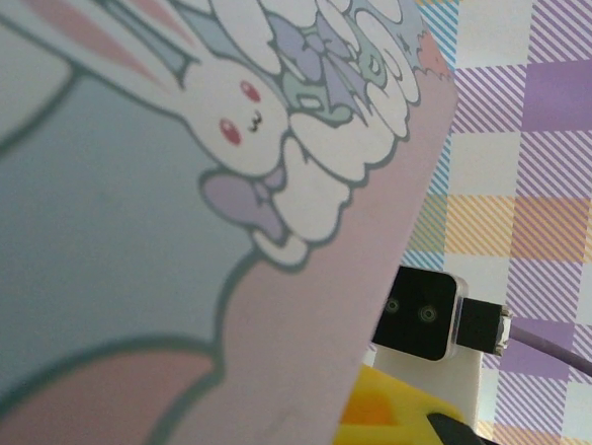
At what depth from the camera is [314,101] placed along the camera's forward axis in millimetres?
66

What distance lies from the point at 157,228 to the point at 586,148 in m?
0.633

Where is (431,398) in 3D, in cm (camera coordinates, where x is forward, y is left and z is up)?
(6.8, -2.3, -3.0)

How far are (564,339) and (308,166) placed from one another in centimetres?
66.0

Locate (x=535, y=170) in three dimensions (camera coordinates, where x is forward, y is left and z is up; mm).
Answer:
(551, -327, 70)

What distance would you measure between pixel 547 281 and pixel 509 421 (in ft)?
0.745

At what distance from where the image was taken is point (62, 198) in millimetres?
38

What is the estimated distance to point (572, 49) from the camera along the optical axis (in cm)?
51.6

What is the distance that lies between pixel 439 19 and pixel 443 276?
1.625 feet

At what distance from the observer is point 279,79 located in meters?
0.062

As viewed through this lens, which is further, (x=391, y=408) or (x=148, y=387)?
(x=391, y=408)

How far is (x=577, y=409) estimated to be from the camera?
58.4 centimetres

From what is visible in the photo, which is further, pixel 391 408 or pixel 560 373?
pixel 560 373

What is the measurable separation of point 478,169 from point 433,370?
45.3cm

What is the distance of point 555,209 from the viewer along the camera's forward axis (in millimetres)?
551

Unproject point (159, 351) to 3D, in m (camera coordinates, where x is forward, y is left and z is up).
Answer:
(0.040, 0.014, -0.013)

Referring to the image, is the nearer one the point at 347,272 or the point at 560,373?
the point at 347,272

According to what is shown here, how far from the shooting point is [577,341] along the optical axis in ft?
1.867

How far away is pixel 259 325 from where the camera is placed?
0.048m

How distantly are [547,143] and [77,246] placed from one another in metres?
0.627

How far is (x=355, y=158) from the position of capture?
0.069 m

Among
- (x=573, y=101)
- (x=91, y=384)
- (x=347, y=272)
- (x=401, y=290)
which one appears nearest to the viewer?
(x=91, y=384)

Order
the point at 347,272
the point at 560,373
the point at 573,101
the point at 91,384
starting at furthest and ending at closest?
the point at 560,373, the point at 573,101, the point at 347,272, the point at 91,384
